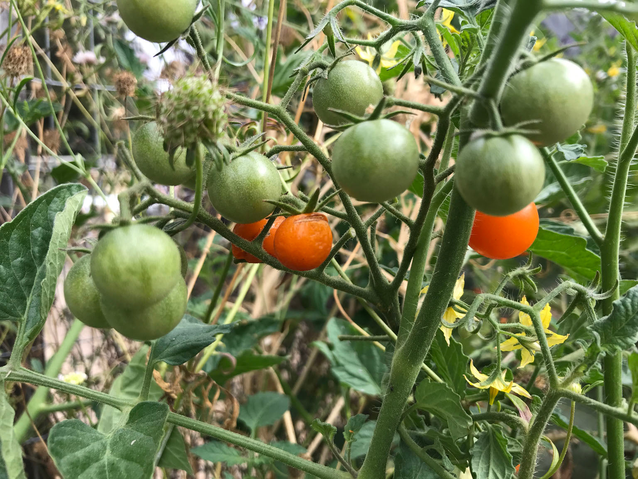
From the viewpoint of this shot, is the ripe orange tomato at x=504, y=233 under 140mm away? No.
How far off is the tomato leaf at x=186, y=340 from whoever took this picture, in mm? 291
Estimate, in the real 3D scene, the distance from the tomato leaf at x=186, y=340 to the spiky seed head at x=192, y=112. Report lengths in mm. 125
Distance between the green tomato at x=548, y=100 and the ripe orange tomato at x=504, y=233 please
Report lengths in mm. 79
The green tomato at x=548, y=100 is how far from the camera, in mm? 176
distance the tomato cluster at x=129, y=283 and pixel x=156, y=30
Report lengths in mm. 84
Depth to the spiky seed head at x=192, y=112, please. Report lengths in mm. 198
